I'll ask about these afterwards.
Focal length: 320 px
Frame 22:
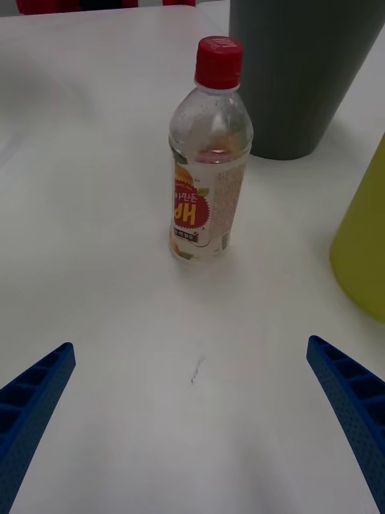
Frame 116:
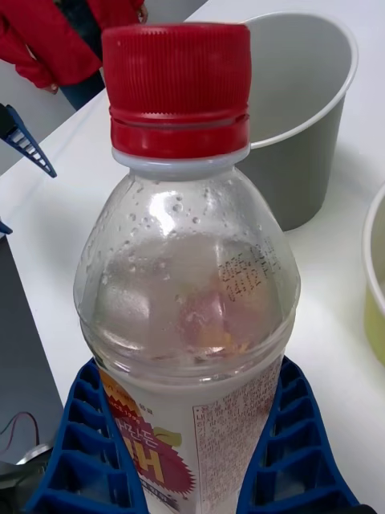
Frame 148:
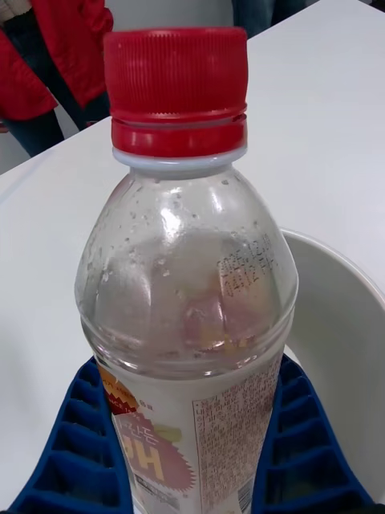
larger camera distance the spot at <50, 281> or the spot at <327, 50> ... the spot at <327, 50>
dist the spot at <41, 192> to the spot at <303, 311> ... 53.4 cm
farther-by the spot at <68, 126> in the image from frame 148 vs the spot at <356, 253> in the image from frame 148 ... 68.2 cm
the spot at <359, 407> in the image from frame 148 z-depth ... 23.7 cm
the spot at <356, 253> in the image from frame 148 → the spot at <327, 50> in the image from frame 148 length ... 49.1 cm
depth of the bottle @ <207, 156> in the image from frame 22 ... 23.8 cm
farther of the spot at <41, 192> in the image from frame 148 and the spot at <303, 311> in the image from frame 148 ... the spot at <41, 192> in the image from frame 148
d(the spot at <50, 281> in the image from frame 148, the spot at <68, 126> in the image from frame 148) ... 83.8 cm
